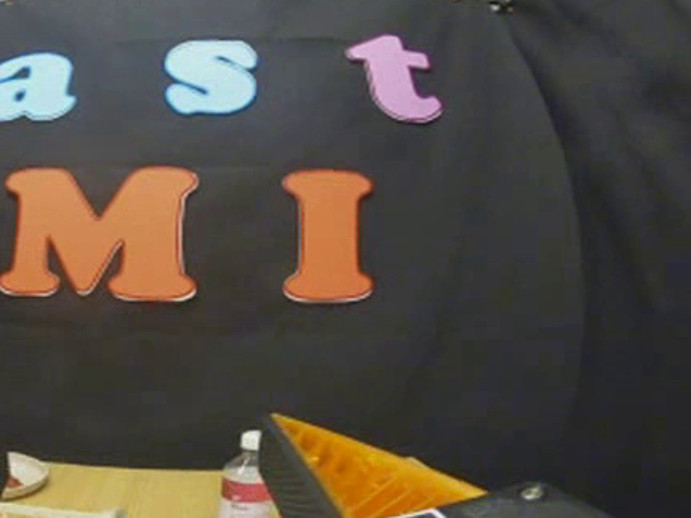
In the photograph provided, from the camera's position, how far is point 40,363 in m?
0.730

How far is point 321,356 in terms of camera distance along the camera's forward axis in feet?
2.790

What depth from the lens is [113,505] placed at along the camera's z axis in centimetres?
58.3

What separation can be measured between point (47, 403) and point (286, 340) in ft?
1.349

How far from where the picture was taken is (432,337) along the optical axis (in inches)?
35.72

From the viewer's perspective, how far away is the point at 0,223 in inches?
29.26

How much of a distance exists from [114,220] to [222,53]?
412mm

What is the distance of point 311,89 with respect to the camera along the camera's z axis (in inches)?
36.21

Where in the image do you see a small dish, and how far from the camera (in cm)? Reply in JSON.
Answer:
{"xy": [24, 475], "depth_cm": 58.0}

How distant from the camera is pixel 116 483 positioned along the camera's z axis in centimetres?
65.6

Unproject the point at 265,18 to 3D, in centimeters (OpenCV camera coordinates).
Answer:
(-11.6, -53.3, 92.6)

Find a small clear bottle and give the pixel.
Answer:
(244,494)

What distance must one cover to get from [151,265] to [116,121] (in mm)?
304

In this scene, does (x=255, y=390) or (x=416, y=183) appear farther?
(x=416, y=183)

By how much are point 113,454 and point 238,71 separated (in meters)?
0.799

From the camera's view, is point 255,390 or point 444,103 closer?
point 255,390

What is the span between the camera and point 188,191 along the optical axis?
2.729ft

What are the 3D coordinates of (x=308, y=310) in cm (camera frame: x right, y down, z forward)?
(-5.8, 9.4, 85.5)
